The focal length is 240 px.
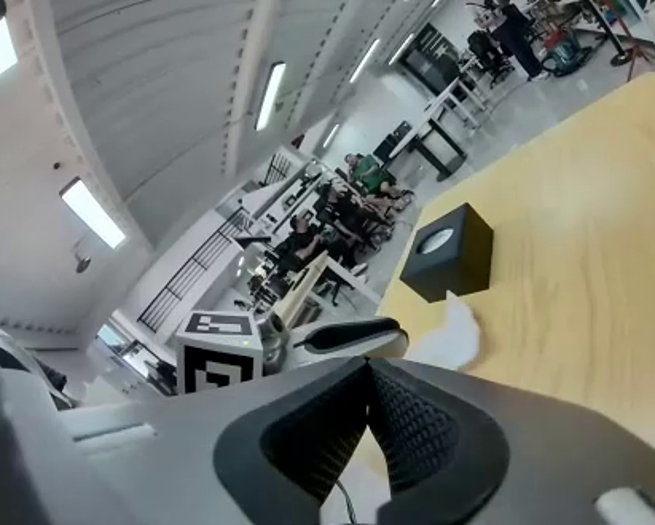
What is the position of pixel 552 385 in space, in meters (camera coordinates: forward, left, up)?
(0.142, -0.183, -0.112)

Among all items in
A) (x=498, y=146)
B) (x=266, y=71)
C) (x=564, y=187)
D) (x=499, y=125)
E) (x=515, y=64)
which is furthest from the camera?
(x=515, y=64)

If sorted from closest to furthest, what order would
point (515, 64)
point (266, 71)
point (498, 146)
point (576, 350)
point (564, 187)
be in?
point (576, 350)
point (564, 187)
point (498, 146)
point (266, 71)
point (515, 64)

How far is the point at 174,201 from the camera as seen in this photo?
136.39 inches

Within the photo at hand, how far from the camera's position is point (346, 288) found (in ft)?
11.495

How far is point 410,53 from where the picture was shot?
3.801 meters

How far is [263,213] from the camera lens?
13.817 feet

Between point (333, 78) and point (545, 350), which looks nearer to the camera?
point (545, 350)

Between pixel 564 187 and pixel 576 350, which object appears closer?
pixel 576 350

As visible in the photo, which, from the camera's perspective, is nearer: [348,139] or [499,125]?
[499,125]

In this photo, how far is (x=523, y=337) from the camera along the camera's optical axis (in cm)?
19.4

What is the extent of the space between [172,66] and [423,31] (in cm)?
495.6

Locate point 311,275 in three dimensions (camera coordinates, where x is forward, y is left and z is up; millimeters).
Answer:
(1796, 118, -95)

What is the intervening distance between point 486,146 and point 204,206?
14.633 feet

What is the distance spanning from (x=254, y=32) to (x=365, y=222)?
2875mm

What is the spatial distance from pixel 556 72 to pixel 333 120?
12.871 ft

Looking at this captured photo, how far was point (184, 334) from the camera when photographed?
167 mm

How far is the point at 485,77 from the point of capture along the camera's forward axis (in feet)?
12.085

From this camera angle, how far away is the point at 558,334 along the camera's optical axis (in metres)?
0.160

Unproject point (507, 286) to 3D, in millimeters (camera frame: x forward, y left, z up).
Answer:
(249, -219, -35)

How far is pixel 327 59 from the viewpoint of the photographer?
353.7 cm

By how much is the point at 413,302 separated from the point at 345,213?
10.886 ft

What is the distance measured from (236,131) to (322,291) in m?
2.795
